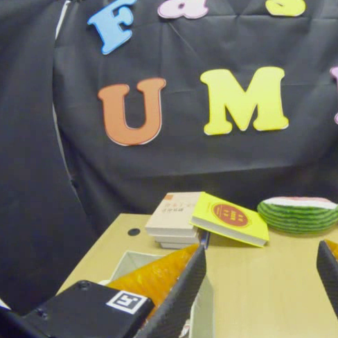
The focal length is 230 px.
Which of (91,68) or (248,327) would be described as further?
(91,68)

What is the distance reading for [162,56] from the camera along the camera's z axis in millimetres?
907

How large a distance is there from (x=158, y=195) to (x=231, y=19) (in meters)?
0.963

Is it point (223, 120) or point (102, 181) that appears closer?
point (223, 120)

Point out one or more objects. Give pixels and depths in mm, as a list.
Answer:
- yellow booklet (230,220): 700 mm
- pale grey-green plastic storage box (206,318): 370 mm
- watermelon-slice toy (299,214): 619 mm

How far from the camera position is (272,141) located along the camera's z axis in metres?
0.849

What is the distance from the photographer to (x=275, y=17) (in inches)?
27.30

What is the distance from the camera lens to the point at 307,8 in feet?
2.044

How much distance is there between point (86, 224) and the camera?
4.249ft

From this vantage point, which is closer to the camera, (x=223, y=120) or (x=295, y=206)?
(x=295, y=206)

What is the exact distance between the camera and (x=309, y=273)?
0.462m

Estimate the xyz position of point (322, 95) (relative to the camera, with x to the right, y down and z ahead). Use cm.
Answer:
(59.9, -35.6, 71.9)

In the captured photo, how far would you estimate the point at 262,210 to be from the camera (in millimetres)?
744

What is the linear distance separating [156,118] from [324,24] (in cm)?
89.8

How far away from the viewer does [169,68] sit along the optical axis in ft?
2.990

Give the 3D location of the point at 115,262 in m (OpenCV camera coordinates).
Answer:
(-0.214, 0.356, 0.722)

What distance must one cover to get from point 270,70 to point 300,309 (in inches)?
37.53

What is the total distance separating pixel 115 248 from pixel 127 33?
3.515 ft
